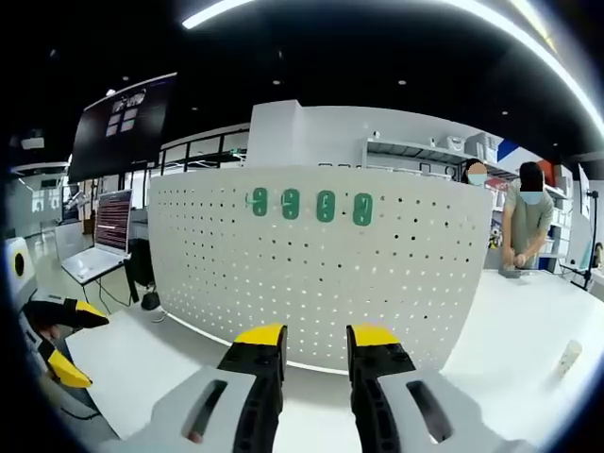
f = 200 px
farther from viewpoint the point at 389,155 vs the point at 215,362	the point at 389,155
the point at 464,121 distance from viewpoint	2.1 meters
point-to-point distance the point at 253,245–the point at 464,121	3.5 meters
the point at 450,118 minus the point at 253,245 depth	1.8 meters
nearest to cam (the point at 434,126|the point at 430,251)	the point at 430,251
